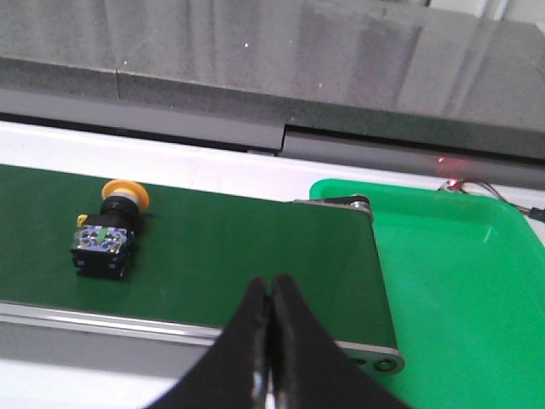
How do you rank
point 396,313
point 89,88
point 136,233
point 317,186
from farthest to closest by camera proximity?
point 89,88
point 317,186
point 396,313
point 136,233

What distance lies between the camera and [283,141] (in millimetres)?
603

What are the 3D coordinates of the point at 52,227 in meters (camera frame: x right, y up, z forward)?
(-0.177, -0.026, 0.345)

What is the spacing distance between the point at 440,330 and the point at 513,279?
13.1 cm

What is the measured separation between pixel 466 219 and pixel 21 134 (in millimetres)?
593

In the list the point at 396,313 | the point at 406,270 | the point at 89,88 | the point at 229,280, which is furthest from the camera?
the point at 89,88

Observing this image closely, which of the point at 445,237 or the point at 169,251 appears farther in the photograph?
the point at 445,237

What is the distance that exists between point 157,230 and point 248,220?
0.262ft

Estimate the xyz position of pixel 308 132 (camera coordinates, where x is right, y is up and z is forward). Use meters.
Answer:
(0.056, 0.089, 0.599)

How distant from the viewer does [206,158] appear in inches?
22.97

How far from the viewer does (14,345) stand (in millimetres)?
322

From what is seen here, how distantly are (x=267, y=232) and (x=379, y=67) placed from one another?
423 millimetres

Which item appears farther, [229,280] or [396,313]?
[396,313]

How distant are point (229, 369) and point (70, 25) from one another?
2.292 ft

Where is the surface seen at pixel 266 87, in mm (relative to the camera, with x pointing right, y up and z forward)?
(-5, 144, 562)

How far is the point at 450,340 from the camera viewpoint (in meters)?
0.390

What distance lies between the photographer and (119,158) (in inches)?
21.95

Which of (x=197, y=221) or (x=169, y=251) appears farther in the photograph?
(x=197, y=221)

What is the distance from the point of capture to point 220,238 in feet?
1.185

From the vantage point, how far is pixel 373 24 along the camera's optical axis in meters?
0.874

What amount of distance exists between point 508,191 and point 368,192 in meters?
0.239

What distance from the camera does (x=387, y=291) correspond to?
0.429m

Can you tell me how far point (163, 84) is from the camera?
1.785 ft
